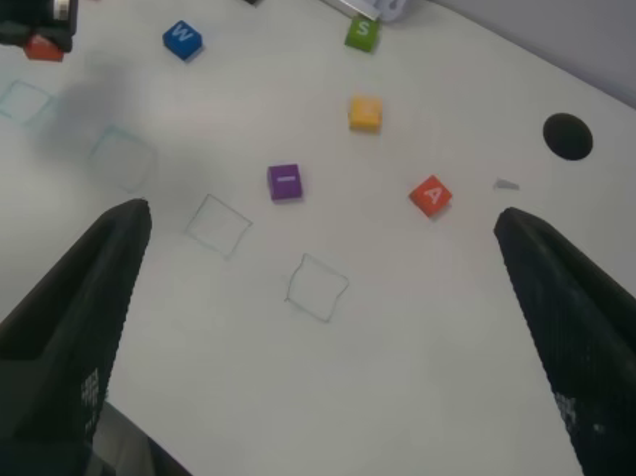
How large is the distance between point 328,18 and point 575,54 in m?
0.286

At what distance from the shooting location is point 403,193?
49.1 centimetres

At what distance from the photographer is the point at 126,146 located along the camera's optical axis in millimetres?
454

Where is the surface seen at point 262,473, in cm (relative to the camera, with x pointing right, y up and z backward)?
(-4.7, -20.0, -39.3)

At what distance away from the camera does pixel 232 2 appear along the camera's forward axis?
20.62 inches

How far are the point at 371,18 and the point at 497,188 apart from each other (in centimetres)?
23.4

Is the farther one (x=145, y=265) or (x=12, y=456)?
(x=145, y=265)

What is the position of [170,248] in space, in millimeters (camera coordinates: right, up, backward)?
(-139, -9, -434)

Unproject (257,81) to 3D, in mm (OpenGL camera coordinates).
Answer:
(-66, 167, -500)

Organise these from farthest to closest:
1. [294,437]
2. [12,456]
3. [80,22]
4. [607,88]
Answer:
1. [607,88]
2. [80,22]
3. [294,437]
4. [12,456]

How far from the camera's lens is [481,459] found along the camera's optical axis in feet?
1.403

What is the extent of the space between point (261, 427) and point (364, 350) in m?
0.114

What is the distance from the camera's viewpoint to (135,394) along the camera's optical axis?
1.288 ft

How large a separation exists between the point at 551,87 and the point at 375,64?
0.209 meters

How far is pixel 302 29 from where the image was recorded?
1.731 ft

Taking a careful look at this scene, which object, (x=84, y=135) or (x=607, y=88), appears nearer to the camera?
(x=84, y=135)

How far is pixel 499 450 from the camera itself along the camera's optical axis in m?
0.432

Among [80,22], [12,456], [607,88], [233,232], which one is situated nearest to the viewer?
[12,456]

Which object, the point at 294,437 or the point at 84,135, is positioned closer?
the point at 294,437

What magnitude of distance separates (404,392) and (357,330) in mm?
70

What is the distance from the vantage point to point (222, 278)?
0.434m

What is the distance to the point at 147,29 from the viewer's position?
0.495 meters

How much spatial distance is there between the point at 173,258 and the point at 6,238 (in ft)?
0.501
